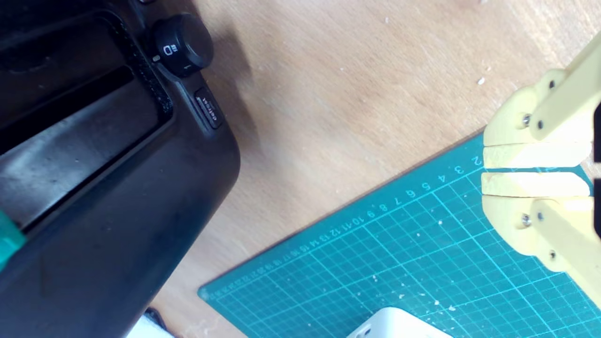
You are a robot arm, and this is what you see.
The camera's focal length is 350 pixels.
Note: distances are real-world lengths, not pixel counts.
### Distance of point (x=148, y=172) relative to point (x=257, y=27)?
About 6.3 inches apart.

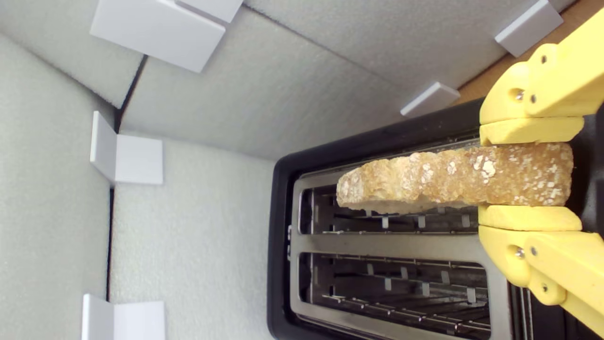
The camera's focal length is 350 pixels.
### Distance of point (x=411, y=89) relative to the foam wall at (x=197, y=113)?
About 14.3 inches apart.

